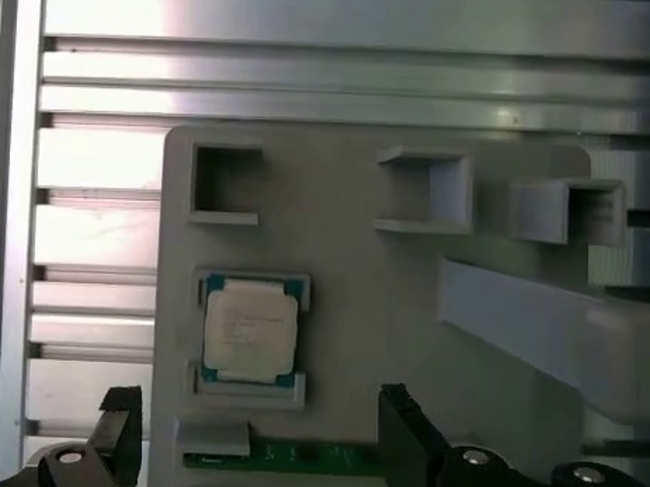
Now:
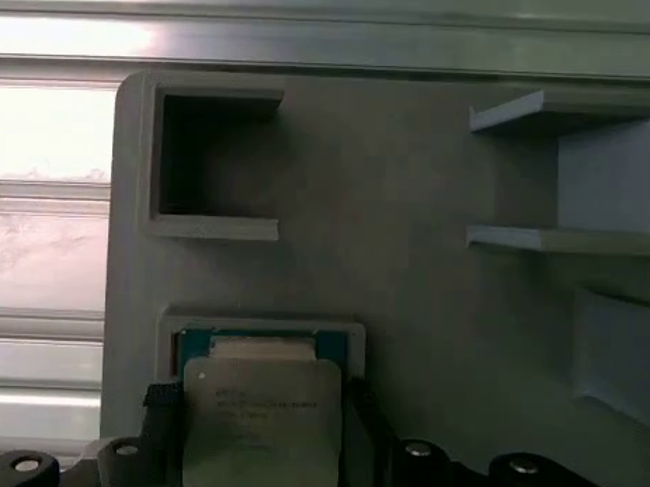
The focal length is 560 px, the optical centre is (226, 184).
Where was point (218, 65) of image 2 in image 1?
[223, 118]
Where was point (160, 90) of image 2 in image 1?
[196, 144]
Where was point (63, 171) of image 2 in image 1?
[129, 183]
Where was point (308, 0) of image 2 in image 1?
[278, 79]
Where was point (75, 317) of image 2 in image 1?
[135, 270]
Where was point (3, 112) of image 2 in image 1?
[92, 147]
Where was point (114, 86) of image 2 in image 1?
[160, 130]
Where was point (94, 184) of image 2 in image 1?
[148, 190]
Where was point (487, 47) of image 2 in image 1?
[389, 107]
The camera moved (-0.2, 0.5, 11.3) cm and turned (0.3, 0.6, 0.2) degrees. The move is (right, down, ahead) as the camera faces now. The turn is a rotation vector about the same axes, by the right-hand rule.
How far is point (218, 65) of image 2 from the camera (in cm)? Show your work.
Match in image 1: (223, 118)
Lens distortion: small
Corrected for the turn = (223, 118) rotated by (-0.3, -0.6, -0.2) degrees = (217, 121)
Disparity in y = 121 − 65 = 56 px
Pixels from centre = 121 − 184 = -63 px
Depth = (focal length × move down − pixels from centre × move ahead) / disparity = (560 × 0.5 − (-63) × 11.3) / 56 = (280 − (-711.9)) / 56 = 991.9 / 56 = 17.7 cm
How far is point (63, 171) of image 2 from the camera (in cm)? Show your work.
Match in image 1: (129, 183)
Lens distortion: small
Corrected for the turn = (129, 183) rotated by (-0.3, -0.6, -0.2) degrees = (123, 186)
Disparity in x = 123 − 63 = 60 px
Pixels from centre = 123 − 226 = -103 px
Depth = (focal length × move right − pixels from centre × move ahead) / disparity = (560 × (-0.2) − (-103) × 11.3) / 60 = (-112 − (-1163.9)) / 60 = 1051.9 / 60 = 17.5 cm
